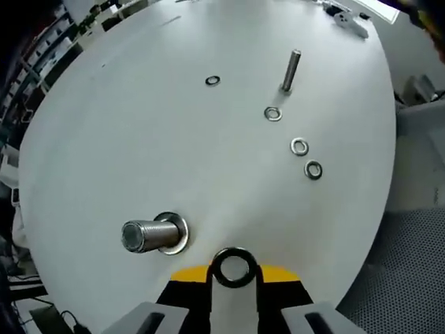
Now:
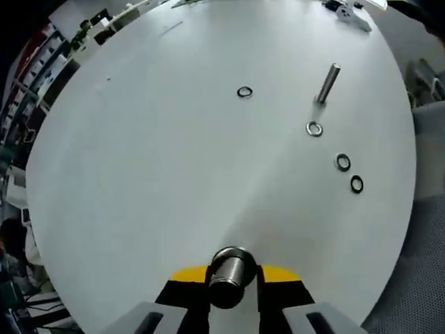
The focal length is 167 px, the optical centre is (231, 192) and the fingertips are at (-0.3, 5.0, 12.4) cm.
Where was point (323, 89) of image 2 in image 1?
[286, 77]
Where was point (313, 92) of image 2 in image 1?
[280, 82]
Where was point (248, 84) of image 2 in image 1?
[218, 74]
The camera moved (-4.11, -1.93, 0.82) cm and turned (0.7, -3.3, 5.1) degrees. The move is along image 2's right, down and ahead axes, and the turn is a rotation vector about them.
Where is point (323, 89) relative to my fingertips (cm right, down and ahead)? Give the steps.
In image 1: (286, 77)
Lens distortion: too large to triangulate
Depth by eye ≈ 13.6 cm
Right of the camera ≈ 10.0 cm
Down from the camera ≈ -11.2 cm
From the fingertips = (right, down, depth) - fingertips = (10.0, -11.2, 13.6) - (-0.3, 5.0, 12.4) = (10.3, -16.2, 1.2) cm
Is that point where the fingertips would close? no
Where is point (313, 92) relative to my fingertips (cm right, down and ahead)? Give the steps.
In image 1: (280, 82)
Lens distortion: too large to triangulate
Depth by eye ≈ 16.2 cm
Right of the camera ≈ 10.1 cm
Down from the camera ≈ -12.4 cm
From the fingertips = (right, down, depth) - fingertips = (10.1, -12.4, 16.2) - (-0.3, 5.0, 12.4) = (10.4, -17.4, 3.8) cm
Is that point where the fingertips would close? no
